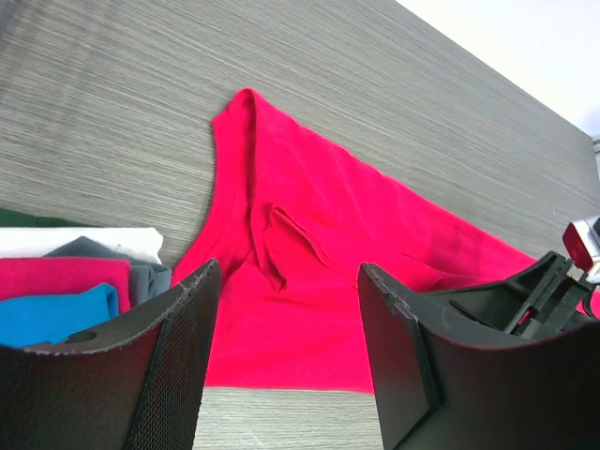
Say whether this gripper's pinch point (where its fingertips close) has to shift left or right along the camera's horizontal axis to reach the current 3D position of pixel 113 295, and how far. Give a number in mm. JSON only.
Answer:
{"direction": "left", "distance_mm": 88}

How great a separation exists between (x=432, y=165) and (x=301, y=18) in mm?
221

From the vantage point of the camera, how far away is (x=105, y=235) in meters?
0.22

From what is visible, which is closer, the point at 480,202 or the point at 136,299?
the point at 136,299

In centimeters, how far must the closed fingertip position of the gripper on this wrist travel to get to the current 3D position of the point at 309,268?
15.3

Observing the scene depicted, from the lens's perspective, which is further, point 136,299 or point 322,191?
point 322,191

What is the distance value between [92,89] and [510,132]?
549mm

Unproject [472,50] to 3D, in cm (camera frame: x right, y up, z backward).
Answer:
(26.2, 27.1, -55.8)

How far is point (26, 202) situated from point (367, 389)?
29.2 cm

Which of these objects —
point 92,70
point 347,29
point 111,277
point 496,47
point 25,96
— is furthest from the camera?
point 496,47

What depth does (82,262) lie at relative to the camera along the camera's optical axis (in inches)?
7.27

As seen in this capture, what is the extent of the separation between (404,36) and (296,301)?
1.245 ft

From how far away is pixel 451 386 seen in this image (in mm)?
66

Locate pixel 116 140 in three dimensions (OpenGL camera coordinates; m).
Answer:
(-0.133, 0.063, -0.263)

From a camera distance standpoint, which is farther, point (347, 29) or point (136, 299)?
point (347, 29)

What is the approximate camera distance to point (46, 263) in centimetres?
18.0

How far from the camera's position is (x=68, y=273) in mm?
181

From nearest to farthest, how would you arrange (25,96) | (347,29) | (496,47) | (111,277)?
(111,277) < (25,96) < (347,29) < (496,47)

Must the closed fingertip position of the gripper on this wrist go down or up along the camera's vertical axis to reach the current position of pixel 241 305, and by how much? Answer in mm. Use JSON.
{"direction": "down", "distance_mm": 38}

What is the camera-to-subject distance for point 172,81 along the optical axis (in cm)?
29.6

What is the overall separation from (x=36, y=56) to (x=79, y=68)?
25mm

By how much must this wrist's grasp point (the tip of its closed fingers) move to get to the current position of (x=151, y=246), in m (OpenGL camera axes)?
(-0.092, 0.006, -0.086)

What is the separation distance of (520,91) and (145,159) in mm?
604

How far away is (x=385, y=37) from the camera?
0.45 metres

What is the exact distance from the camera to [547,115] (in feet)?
2.07

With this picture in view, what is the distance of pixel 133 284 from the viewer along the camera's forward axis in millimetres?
202

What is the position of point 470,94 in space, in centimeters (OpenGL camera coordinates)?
(24.1, 18.9, -51.9)
